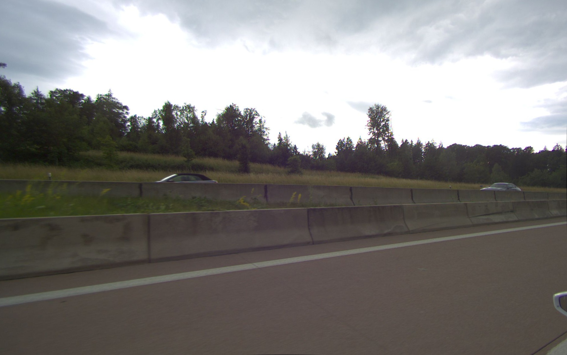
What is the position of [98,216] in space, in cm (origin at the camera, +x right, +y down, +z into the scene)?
(-314, 60, 487)

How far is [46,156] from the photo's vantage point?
33.2 meters

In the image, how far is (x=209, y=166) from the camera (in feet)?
133

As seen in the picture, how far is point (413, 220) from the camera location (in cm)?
901

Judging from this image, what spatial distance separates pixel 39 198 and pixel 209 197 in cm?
359

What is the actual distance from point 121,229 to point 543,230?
11.8m

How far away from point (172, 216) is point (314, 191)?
17.9 feet

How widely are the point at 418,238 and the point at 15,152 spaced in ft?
138

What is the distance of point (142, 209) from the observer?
5.80 metres

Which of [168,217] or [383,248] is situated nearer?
[168,217]

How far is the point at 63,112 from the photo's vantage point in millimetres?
35500

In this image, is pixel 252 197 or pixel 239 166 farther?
pixel 239 166

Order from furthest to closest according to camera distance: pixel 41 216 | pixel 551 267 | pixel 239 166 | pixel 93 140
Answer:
pixel 93 140 → pixel 239 166 → pixel 551 267 → pixel 41 216

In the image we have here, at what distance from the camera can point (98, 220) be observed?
4.88 m

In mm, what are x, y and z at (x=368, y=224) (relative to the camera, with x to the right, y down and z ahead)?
(2291, 1180, 7984)

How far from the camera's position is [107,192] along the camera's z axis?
6855mm

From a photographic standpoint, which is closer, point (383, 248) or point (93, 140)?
point (383, 248)

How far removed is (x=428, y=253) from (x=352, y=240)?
1759 mm

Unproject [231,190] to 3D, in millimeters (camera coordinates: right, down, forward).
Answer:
(-1558, 295, 8449)

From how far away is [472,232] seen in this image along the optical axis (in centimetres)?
863

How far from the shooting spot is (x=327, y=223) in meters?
7.30

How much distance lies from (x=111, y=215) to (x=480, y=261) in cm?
672

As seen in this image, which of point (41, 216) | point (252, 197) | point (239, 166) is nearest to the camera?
point (41, 216)
